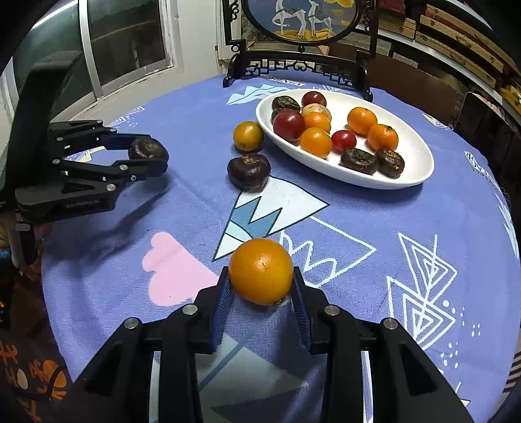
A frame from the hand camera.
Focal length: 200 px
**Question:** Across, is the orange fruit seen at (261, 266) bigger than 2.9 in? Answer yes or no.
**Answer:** no

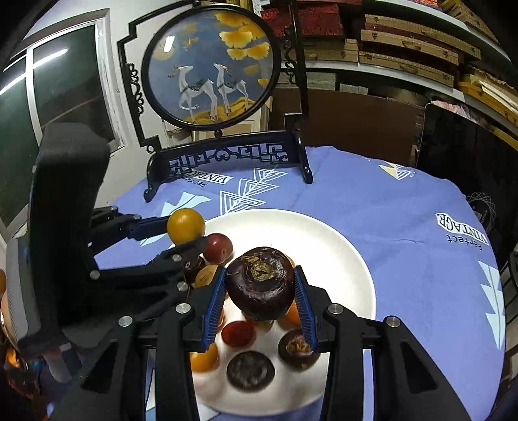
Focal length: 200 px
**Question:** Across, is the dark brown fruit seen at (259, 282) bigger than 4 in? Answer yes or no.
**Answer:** no

